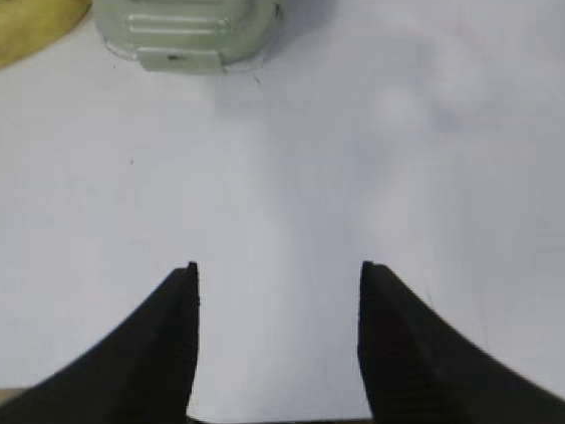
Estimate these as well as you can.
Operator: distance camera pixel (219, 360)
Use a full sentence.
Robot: Measured from the camera, pixel (219, 360) is 11.6 in away.
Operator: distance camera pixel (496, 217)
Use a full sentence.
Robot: Measured from the camera, pixel (496, 217) is 11.2 in away.
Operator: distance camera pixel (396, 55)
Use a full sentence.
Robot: Measured from the camera, pixel (396, 55) is 11.9 in away.
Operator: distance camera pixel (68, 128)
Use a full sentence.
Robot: Measured from the camera, pixel (68, 128) is 12.7 in away.
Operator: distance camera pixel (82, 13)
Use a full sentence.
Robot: Measured from the camera, pixel (82, 13) is 12.6 in away.
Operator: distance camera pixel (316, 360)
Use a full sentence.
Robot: Measured from the camera, pixel (316, 360) is 11.3 in away.
